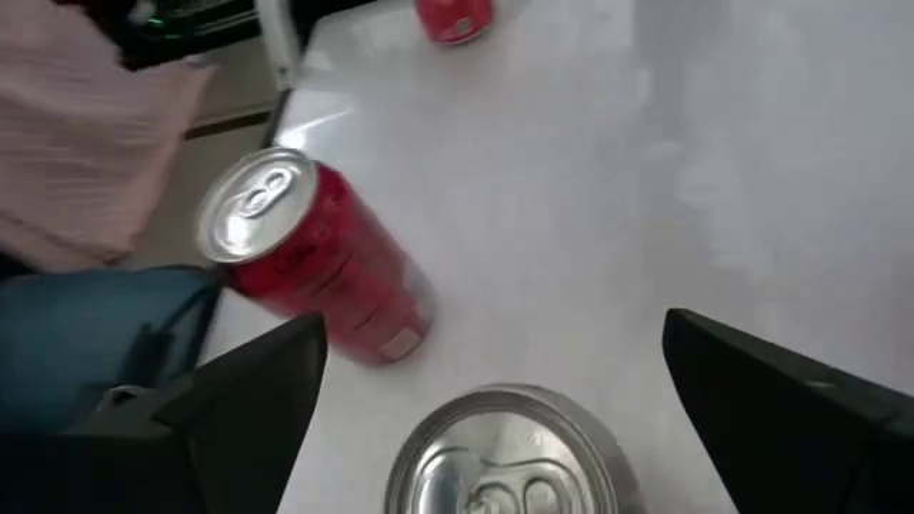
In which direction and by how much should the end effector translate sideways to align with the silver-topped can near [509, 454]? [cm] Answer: right: 0.3
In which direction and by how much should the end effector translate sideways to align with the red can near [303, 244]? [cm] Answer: left: 6.5
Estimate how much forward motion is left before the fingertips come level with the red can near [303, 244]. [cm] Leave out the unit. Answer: 6.4
